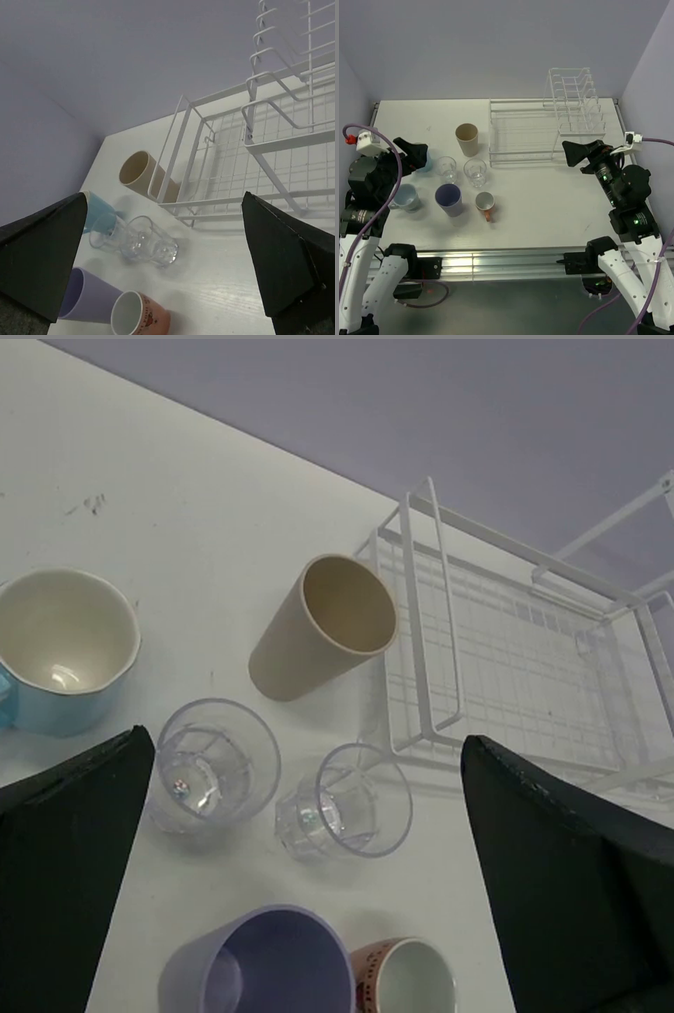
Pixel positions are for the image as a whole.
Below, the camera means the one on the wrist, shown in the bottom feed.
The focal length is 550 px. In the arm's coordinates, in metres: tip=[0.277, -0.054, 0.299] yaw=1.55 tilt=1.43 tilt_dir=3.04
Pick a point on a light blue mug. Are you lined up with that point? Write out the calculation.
Light blue mug: pixel (55, 650)
Going straight down, the gripper lands at: (100, 890)
Error right in the picture ≈ -0.068 m
Error up in the picture ≈ 0.146 m
Picture right, in the arm's axes = (cos(yaw), sin(yaw)) = (cos(1.55), sin(1.55)) = (0.021, 1.000)
Picture up, in the arm's axes = (-sin(yaw), cos(yaw)) = (-1.000, 0.021)
Move = error right * picture right + error up * picture up = -0.068 * (0.021, 1.000) + 0.146 * (-1.000, 0.021) = (-0.147, -0.065) m
Goal = tip + move = (0.277, -0.054) + (-0.147, -0.065) = (0.130, -0.119) m
Length of the move = sqrt((-0.147)^2 + (-0.065)^2) = 0.161 m
Lined up (within 0.02 m)? 0.161 >= 0.02, so no
